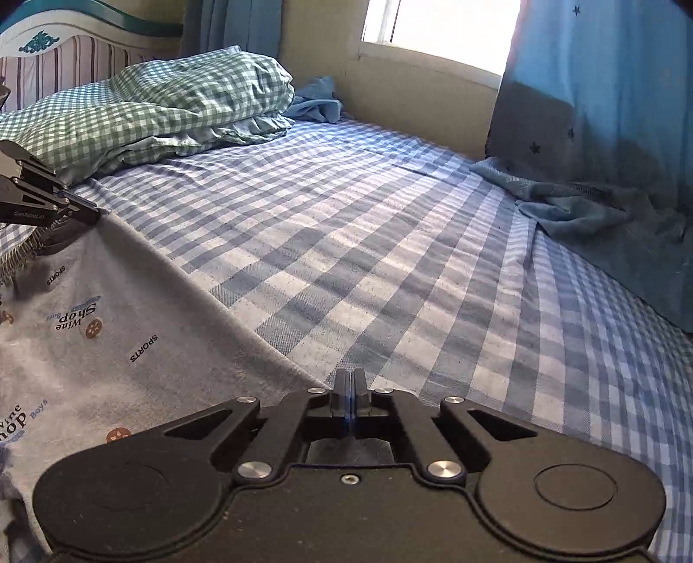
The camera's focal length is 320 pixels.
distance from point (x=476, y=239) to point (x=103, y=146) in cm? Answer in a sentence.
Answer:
Between point (x=476, y=239) and point (x=103, y=146), the distance is 61.6 centimeters.
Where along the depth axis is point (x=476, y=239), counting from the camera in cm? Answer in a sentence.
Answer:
The estimated depth of point (x=476, y=239) from the camera is 42.7 centimeters.
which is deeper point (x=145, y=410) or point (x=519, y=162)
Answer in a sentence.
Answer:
Of point (x=145, y=410) and point (x=519, y=162), the one with the larger depth is point (x=519, y=162).
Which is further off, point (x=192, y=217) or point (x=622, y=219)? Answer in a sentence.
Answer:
Ranking point (x=192, y=217) and point (x=622, y=219) by depth, the farther comes out as point (x=622, y=219).
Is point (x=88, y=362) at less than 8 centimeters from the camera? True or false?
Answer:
False.
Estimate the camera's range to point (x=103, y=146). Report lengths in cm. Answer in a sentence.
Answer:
The range from the camera to point (x=103, y=146) is 37.8 centimeters.
